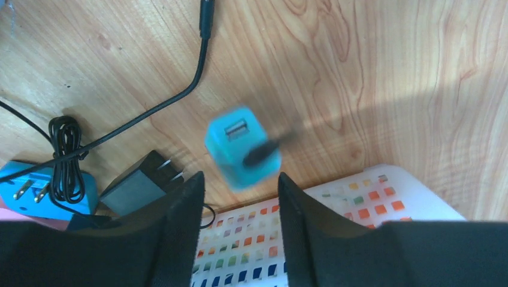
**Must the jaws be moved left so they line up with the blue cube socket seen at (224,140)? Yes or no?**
yes

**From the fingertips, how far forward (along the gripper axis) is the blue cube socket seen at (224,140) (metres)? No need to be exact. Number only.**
0.02

